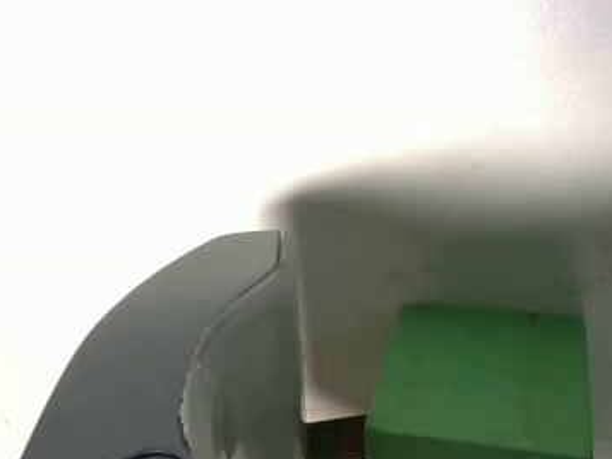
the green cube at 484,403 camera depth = 12.4 cm
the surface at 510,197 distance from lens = 13.4 cm
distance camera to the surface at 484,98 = 12.6 cm
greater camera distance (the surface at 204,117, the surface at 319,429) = the surface at 319,429
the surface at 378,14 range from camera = 12.3 cm
